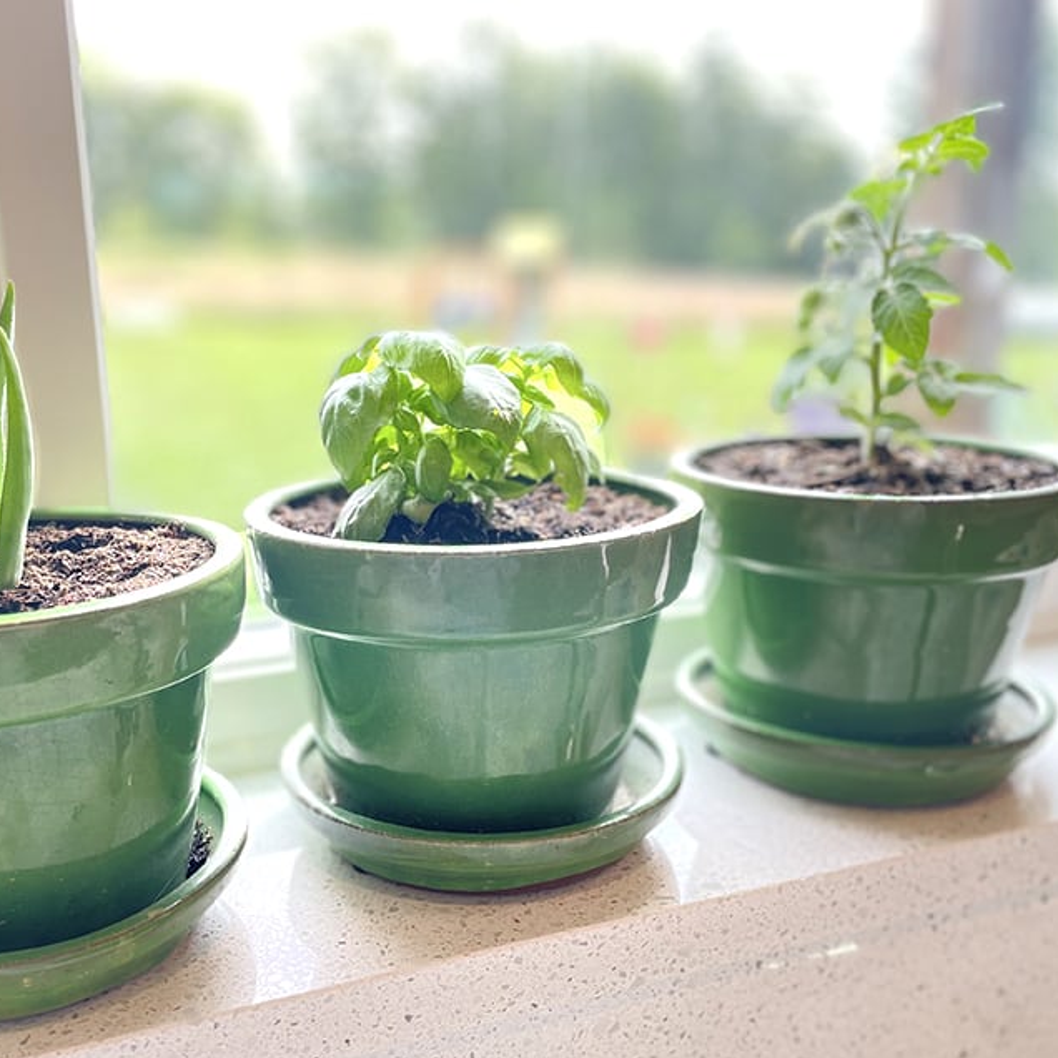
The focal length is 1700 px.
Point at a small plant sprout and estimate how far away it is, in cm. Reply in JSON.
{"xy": [889, 295], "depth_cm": 60.4}
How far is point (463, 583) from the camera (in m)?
0.521
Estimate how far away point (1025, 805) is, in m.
0.645
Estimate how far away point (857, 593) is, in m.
0.614
